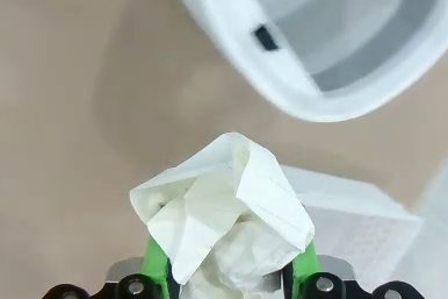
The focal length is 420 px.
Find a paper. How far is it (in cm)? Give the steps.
Location: (221, 207)
Opposite edges: (170, 260), (309, 214)
Span in the image = sqrt((309 - 170)^2 + (260 - 214)^2) = 146 px
Actual span: about 4.2 cm
Depth = focal length * actual span / span in the image = 420 * 4.2 / 146 = 12.1 cm
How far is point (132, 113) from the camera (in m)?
0.304
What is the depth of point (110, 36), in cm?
27.2
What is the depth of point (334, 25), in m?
0.286
